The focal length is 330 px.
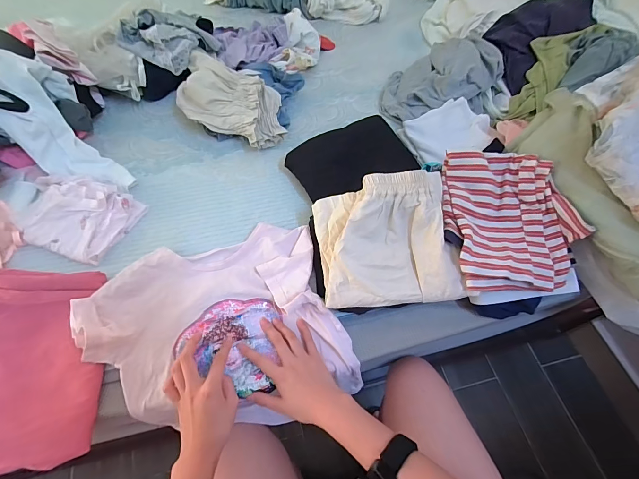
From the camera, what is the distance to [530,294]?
1.595ft

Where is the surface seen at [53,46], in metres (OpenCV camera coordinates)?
(-0.518, -0.376, 0.635)

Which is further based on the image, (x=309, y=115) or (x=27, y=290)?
(x=309, y=115)

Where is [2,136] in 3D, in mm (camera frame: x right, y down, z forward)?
(-568, -185, 583)

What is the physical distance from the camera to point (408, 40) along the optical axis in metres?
0.906

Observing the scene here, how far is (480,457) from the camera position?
0.454 m

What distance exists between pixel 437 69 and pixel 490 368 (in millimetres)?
852

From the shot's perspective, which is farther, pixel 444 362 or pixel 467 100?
pixel 444 362

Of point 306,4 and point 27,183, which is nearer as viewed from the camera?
point 27,183

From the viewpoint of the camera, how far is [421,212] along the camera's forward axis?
46.4cm

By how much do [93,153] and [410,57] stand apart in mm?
773

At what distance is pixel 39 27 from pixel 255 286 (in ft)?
2.257

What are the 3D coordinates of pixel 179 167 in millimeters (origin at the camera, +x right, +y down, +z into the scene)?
(-285, -147, 664)

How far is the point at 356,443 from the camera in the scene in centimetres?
37.9

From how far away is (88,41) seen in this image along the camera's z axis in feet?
2.401

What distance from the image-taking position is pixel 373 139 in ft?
2.012

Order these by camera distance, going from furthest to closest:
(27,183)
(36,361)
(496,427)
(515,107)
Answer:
(496,427)
(515,107)
(27,183)
(36,361)

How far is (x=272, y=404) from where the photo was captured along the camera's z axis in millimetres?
446

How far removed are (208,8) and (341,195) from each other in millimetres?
914

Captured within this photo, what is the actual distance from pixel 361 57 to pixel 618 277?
750 millimetres

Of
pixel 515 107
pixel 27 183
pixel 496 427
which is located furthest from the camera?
pixel 496 427

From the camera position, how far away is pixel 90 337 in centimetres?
42.7

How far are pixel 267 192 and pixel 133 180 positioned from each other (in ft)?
0.831
